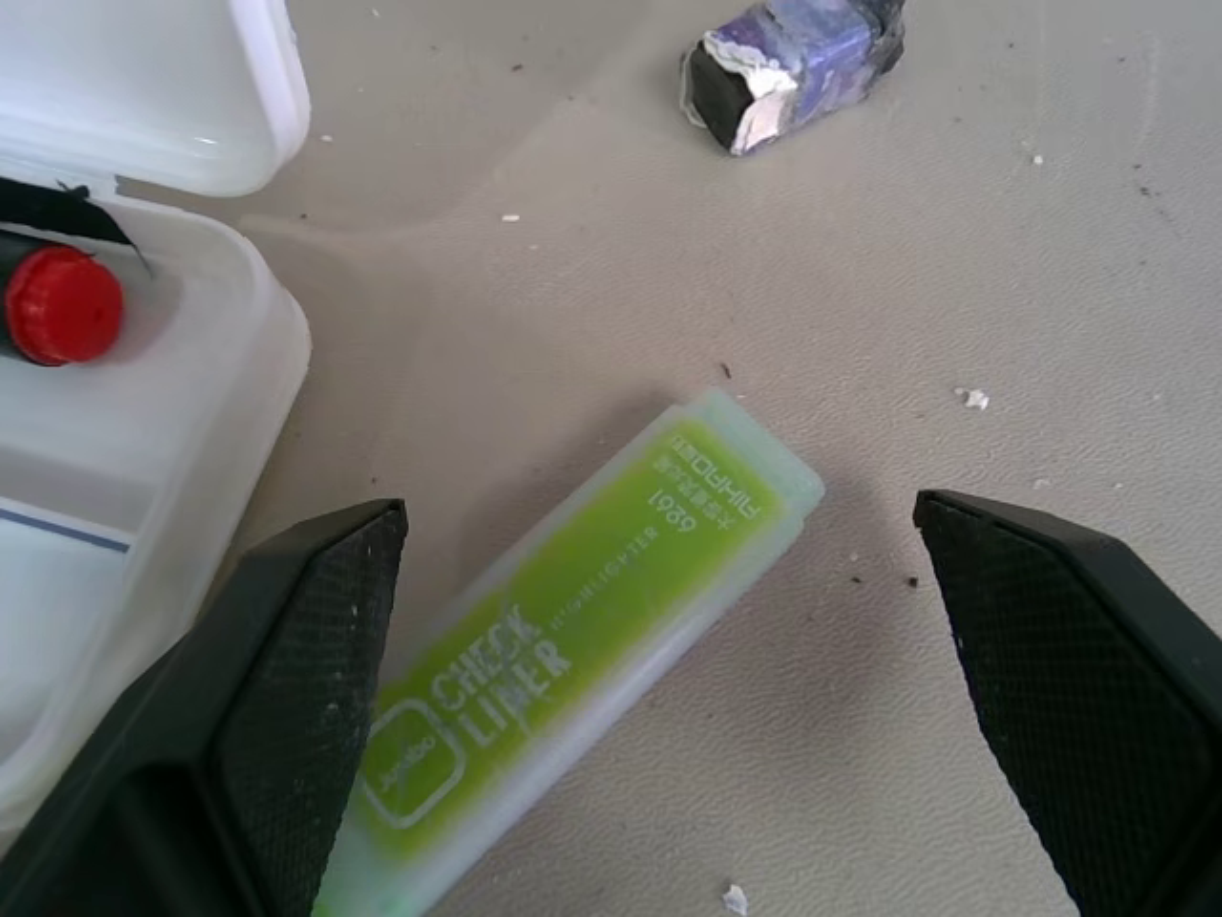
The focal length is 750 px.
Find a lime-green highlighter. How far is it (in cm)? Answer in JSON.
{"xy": [575, 669], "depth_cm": 9.0}
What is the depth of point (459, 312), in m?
0.123
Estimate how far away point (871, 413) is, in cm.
11.7
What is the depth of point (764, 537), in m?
0.096
